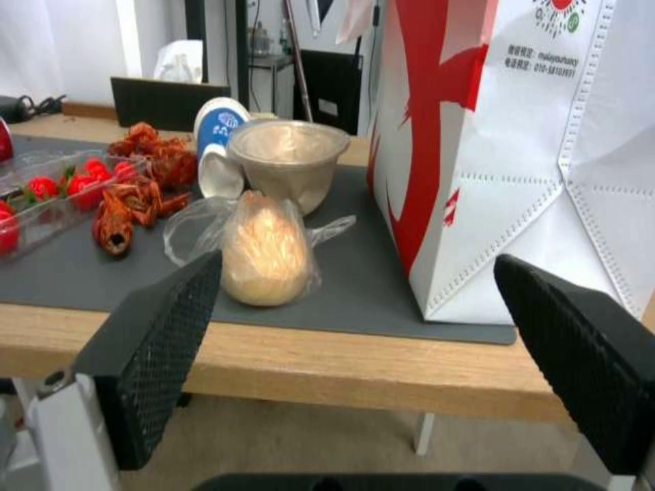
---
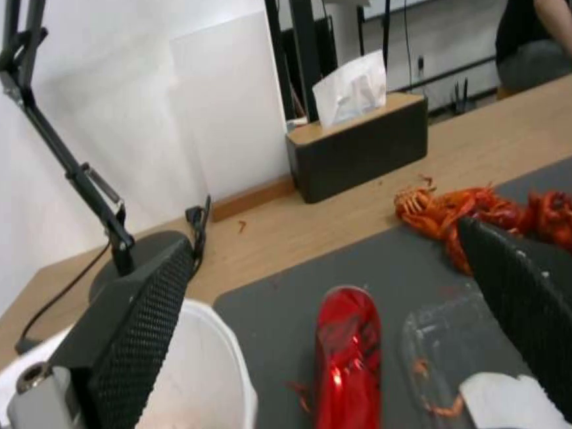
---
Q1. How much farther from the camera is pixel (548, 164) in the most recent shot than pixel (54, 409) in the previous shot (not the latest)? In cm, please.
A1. 36.9

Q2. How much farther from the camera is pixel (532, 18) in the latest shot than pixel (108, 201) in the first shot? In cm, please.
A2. 111.5

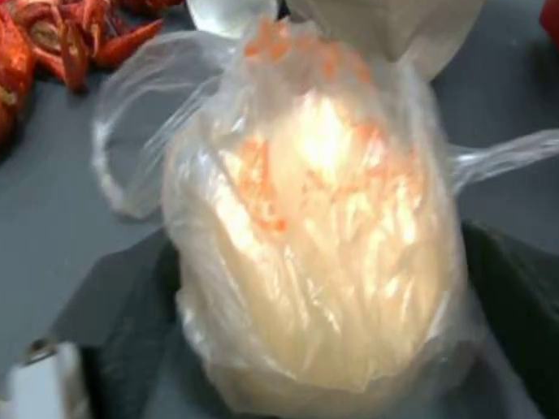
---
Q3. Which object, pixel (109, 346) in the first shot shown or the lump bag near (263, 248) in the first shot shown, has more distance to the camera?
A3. lump bag near (263, 248) in the first shot shown

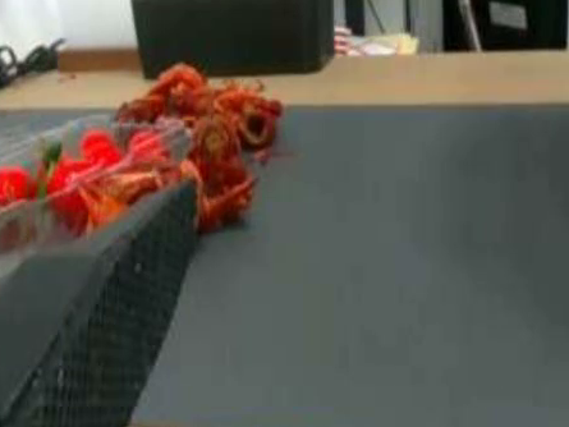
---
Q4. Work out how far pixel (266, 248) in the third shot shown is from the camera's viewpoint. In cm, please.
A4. 9.2

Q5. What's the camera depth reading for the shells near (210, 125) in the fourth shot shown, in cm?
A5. 48.0

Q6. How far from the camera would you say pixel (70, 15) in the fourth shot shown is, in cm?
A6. 93.8

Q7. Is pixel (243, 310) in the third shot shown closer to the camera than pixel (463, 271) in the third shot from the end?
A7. Yes

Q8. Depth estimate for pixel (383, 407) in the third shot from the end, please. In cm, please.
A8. 25.7

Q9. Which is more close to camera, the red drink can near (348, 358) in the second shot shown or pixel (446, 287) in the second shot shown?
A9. red drink can near (348, 358) in the second shot shown

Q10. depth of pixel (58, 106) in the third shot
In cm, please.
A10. 21.4

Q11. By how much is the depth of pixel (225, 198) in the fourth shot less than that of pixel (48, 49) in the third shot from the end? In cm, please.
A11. 8.5

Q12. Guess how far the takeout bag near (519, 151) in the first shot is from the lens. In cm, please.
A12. 23.7

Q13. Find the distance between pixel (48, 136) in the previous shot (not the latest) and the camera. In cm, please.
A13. 19.6

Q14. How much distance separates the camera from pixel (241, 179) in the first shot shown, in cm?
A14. 44.8

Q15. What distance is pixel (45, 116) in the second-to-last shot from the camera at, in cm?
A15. 20.8

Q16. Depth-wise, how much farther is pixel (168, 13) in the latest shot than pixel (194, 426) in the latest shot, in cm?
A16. 54.0

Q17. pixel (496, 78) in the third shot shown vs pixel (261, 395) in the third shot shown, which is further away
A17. pixel (496, 78) in the third shot shown

